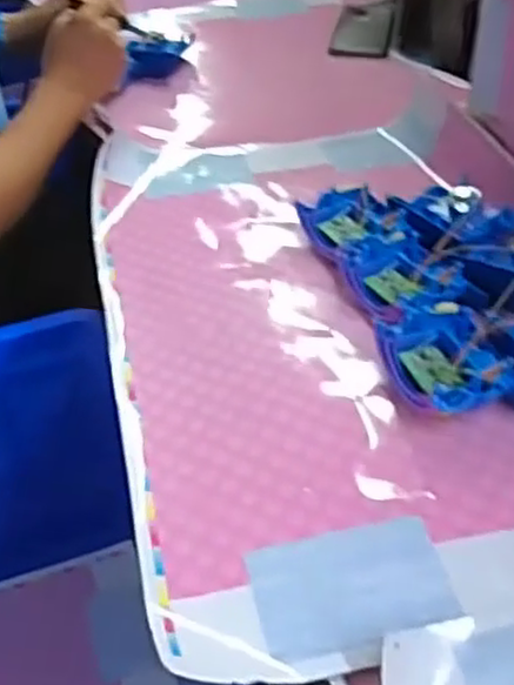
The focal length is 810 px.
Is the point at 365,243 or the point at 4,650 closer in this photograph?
the point at 365,243

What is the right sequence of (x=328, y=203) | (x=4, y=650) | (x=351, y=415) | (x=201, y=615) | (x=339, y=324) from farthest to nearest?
(x=4, y=650) > (x=328, y=203) > (x=339, y=324) > (x=351, y=415) > (x=201, y=615)

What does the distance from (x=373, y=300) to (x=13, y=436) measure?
0.473 meters

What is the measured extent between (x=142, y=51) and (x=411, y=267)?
565 mm

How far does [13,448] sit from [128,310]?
33.7cm

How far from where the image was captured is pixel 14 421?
89.8cm

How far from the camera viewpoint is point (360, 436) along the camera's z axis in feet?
1.822

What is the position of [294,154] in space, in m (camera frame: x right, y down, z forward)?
(0.040, -0.202, 0.856)

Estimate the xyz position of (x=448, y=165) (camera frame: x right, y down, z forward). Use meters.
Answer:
(0.183, -0.171, 0.775)

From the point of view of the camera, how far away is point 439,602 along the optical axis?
0.467 metres

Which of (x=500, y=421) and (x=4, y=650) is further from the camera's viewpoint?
(x=4, y=650)

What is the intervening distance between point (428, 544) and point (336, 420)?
0.109 m

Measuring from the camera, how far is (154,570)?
0.484 metres

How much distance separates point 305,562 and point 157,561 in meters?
0.087

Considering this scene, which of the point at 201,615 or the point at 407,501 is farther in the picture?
the point at 407,501

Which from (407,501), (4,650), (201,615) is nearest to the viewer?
(201,615)

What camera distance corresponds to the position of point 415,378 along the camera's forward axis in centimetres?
55.3

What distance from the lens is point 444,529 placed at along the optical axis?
49.4 centimetres

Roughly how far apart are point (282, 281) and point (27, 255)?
46.6 centimetres

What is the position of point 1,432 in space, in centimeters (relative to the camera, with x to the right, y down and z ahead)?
(-28.6, 10.1, 90.0)

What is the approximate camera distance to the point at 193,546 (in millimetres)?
492

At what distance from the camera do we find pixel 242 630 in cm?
45.2

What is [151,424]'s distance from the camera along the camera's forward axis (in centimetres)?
56.1
